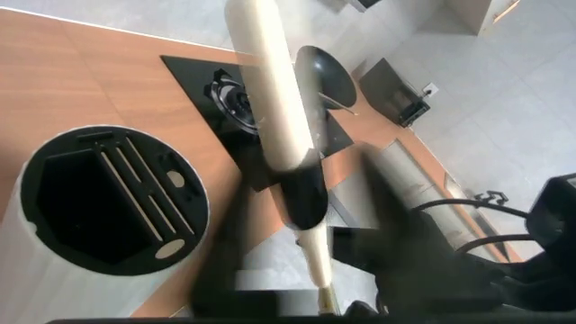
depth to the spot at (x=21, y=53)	47 centimetres
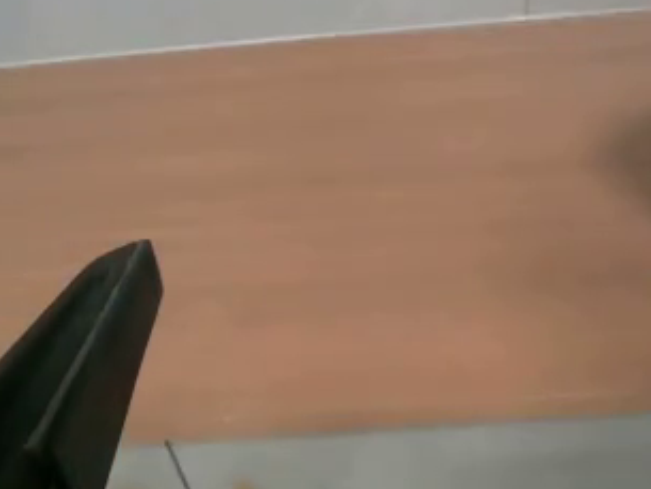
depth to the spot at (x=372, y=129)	69 centimetres
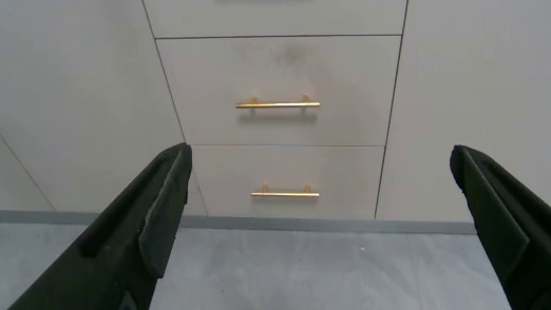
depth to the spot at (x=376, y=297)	79 centimetres
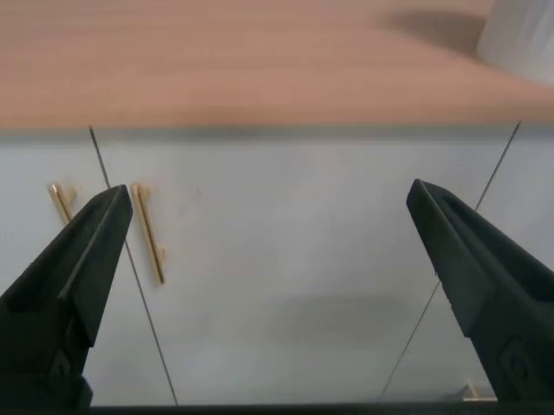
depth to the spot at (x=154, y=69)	39 centimetres
